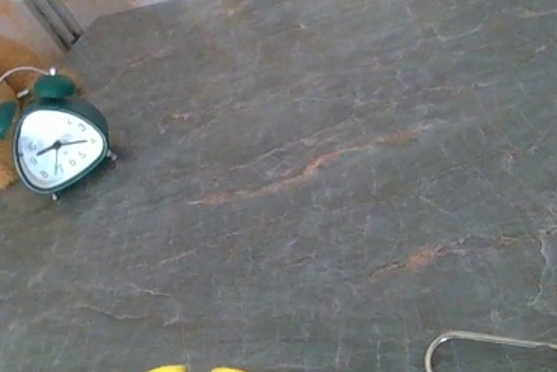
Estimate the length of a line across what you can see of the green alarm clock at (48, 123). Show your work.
Actual size ≈ 7.5 cm
Endpoints: (12, 148), (84, 100)
Apparent size = √((84 − 12)² + (148 − 100)²) = 87 px
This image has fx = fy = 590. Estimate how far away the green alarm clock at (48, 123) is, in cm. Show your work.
Distance from the camera = focal length × actual size / apparent size = 590 × 7.5 / 87 = 50.9 cm
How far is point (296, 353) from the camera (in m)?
0.32
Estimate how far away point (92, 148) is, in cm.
52.6
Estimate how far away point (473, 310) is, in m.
0.29
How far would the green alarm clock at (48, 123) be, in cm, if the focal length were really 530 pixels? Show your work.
Distance from the camera = focal length × actual size / apparent size = 530 × 7.5 / 87 = 45.7 cm
